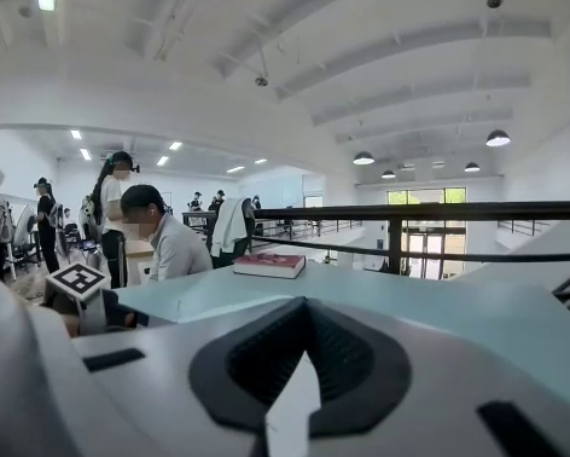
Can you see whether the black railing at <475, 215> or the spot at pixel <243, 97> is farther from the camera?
The spot at pixel <243, 97>
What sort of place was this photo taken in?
A large, white indoor hall or workspace.
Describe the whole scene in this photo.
A gripper is in the foreground, over a pale blue-green table with a red-covered book near its far edge. Beyond it is a bright white hall with an arched ceiling, hanging lamps and dark railings. On the left, one person is seated with their head bowed, and several others are standing, some wearing headgear.
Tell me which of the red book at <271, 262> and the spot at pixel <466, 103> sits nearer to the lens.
The red book at <271, 262>
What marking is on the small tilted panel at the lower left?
It has a black and white square pattern, like a fiducial tag.
